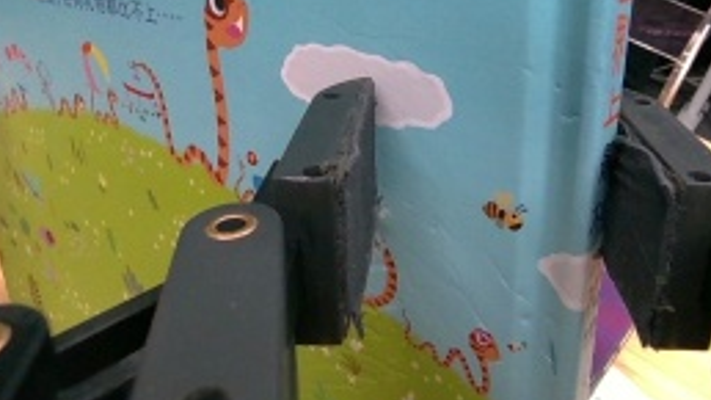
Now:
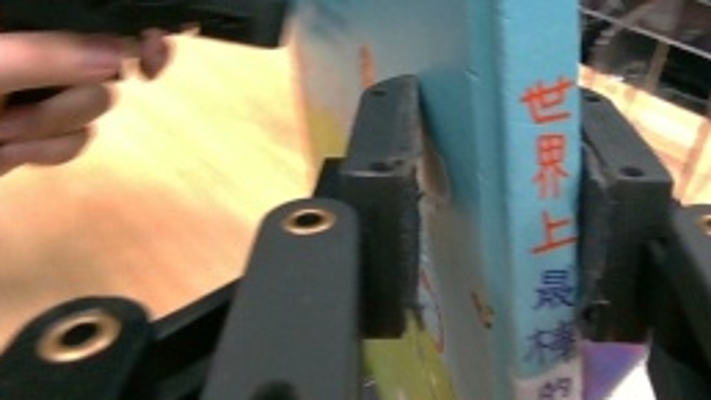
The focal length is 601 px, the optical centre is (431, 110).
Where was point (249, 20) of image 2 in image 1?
moved
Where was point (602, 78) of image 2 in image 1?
hidden
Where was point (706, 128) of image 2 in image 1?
hidden
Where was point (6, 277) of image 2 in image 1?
out of view
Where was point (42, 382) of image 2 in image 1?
on the gripper
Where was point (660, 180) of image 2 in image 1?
on the gripper
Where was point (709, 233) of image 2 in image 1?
on the gripper
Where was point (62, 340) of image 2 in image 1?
on the gripper
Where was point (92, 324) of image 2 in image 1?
on the gripper
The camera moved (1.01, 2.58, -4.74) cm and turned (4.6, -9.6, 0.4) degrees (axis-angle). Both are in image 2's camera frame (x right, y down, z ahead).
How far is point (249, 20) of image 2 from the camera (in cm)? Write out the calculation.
Match in image 1: it moved, so can't triangulate
Depth by eye ≈ 25.5 cm
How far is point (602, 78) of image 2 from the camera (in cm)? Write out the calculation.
Match in image 1: hidden, so can't triangulate
Depth by eye ≈ 41.3 cm
